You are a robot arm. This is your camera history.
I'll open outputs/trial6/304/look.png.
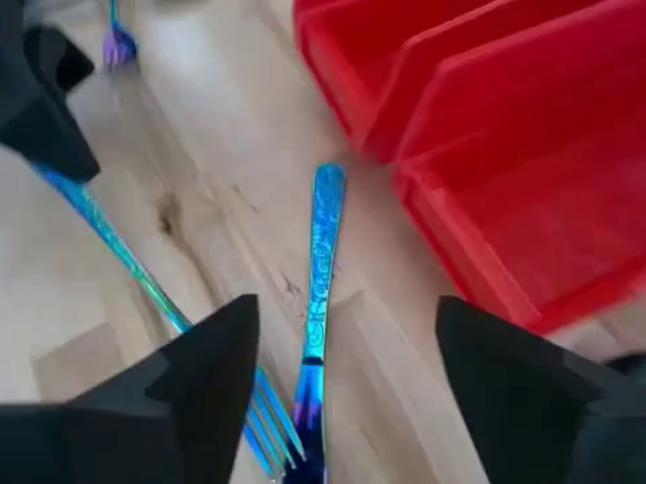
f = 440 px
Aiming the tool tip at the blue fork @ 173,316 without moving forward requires 9 cm to the left and 7 cm down.
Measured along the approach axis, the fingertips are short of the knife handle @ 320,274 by 12 cm.
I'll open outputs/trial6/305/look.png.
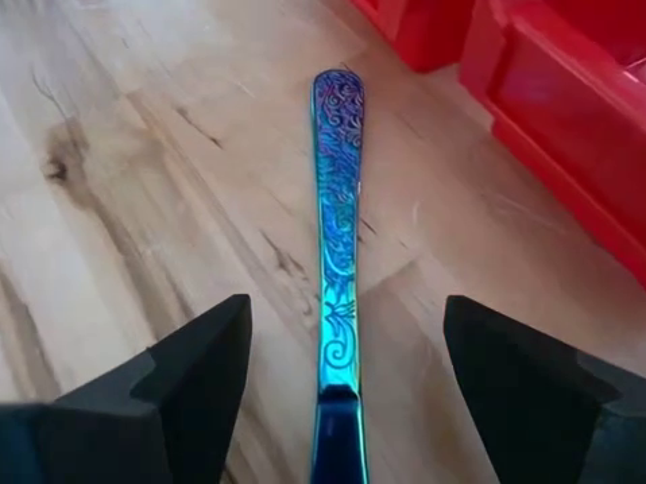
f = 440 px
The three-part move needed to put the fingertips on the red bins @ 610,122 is 6 cm to the right, 5 cm up and 1 cm forward.
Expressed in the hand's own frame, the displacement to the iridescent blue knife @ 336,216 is 0 cm to the left, 1 cm up and 3 cm forward.
